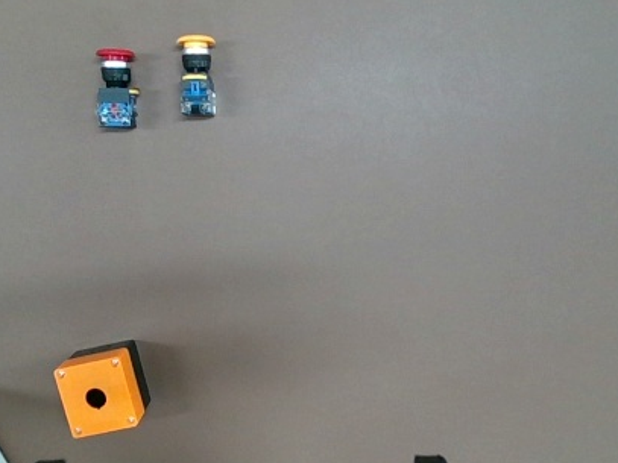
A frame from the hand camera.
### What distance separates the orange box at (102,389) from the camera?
58.6 centimetres.

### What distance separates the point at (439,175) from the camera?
63.9 centimetres.

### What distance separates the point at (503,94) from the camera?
63.1 centimetres.

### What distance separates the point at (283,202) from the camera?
63.6 centimetres.

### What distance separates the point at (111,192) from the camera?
62.7 centimetres.

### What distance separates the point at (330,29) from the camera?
61.6 centimetres.

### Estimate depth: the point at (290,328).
65.4 centimetres.

